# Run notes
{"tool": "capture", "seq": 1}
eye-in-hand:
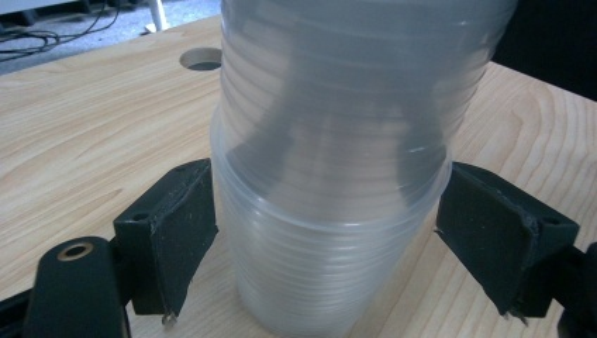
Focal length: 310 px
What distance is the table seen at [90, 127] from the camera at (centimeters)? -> 23.1 cm
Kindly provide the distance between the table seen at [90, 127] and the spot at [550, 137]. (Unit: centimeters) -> 38.0 cm
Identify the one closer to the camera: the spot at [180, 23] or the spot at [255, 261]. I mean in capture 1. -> The spot at [255, 261]
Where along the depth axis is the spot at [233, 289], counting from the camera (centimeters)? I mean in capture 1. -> 15.6 cm
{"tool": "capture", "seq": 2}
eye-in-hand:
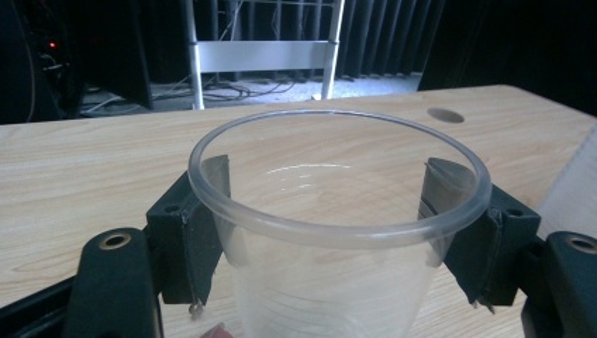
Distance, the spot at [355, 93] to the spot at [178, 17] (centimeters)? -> 120.4 cm
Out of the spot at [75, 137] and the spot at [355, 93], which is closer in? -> The spot at [75, 137]
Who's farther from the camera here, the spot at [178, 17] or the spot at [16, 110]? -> The spot at [178, 17]
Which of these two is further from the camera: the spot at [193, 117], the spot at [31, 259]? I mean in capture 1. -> The spot at [193, 117]
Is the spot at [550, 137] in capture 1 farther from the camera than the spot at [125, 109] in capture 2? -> No
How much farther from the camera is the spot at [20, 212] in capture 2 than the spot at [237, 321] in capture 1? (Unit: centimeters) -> 6.4 cm
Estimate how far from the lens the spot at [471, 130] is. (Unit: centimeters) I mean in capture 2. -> 39.1 cm
